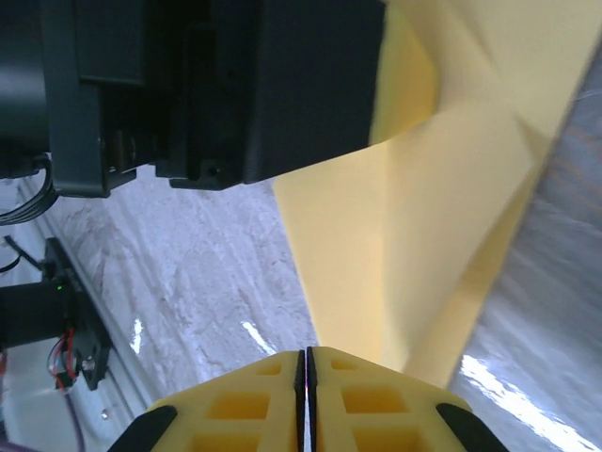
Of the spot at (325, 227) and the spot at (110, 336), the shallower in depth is the spot at (325, 227).
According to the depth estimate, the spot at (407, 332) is 137 mm from the camera.
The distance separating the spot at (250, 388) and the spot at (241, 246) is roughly 137 mm.
